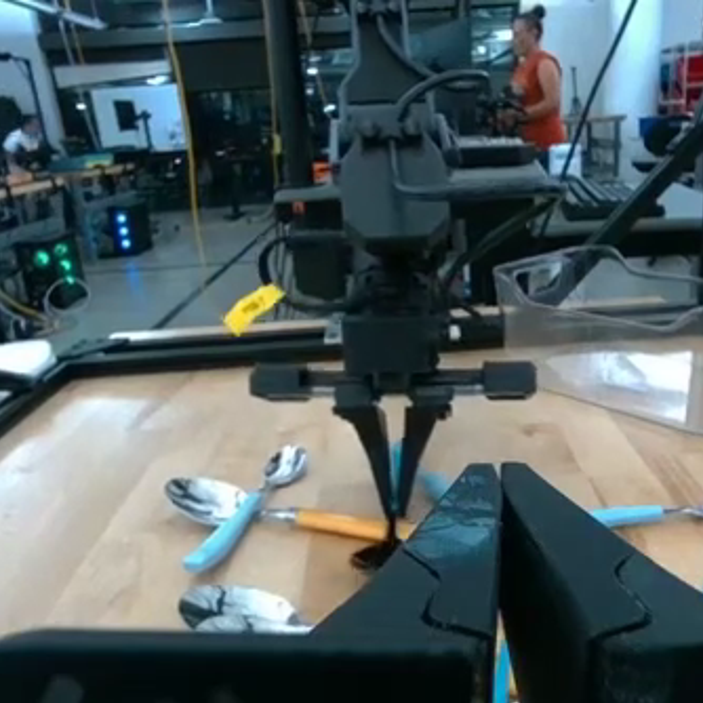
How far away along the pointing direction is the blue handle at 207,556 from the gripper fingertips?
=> In the gripper's forward direction, the gap from the tips to the blue handle at 207,556 measures 9.7 in.
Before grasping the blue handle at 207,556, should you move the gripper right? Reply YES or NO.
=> NO
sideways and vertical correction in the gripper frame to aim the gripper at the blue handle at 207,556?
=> To center the blue handle at 207,556 on the tool axis, the gripper moves 5.6 in to the left and 7.0 in down.
